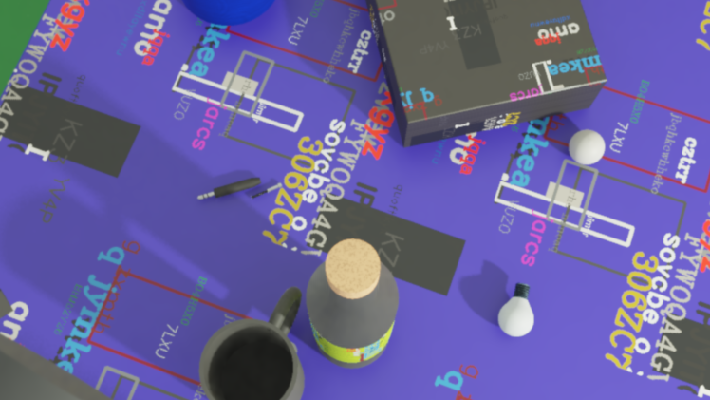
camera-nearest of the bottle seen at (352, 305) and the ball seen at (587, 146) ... The bottle.
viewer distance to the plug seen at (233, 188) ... 742 mm.
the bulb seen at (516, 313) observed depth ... 695 mm.
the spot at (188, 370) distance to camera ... 707 mm.
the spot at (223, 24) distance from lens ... 791 mm.
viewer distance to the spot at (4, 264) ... 730 mm.
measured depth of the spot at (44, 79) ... 778 mm.
